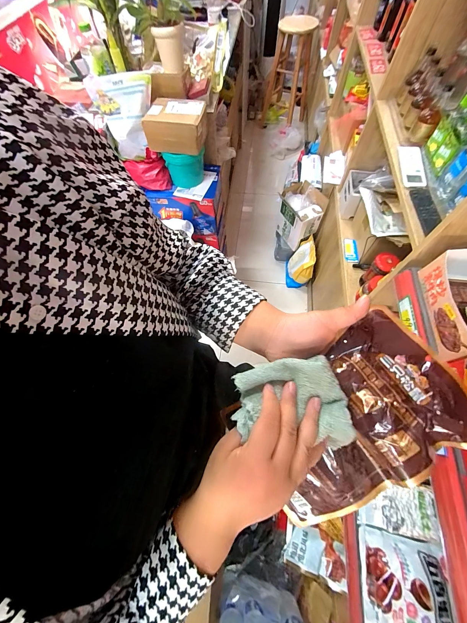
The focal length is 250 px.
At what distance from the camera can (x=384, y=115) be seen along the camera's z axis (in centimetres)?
74.7

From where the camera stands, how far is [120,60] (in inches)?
30.44

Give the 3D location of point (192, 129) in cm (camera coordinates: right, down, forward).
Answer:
(-13.9, -60.6, 76.3)

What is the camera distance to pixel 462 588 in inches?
15.65

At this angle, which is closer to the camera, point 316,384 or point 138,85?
point 316,384

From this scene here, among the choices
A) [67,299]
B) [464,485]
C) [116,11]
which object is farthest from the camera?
[116,11]

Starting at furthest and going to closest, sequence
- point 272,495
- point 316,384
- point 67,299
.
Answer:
1. point 316,384
2. point 272,495
3. point 67,299

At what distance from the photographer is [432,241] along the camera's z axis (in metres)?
0.496

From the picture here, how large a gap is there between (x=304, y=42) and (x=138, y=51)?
1.697 metres

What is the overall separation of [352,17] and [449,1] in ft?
3.023

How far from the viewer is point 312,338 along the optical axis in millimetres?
294

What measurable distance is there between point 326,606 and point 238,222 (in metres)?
1.936

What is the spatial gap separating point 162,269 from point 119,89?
3.051 feet

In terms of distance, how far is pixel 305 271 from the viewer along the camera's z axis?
4.665 ft

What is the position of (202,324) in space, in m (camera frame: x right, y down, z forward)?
(-0.046, 0.013, 0.350)

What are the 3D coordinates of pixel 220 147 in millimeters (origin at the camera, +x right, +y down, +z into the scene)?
(-67, -768, 1085)

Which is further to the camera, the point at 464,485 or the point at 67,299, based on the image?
the point at 464,485

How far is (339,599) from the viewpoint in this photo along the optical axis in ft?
2.540

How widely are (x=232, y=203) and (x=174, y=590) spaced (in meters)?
2.039

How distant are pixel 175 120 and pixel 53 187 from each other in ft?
2.752

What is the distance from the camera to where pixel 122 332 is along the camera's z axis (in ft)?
0.667

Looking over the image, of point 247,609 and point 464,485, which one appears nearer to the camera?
point 464,485

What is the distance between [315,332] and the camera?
0.957 feet
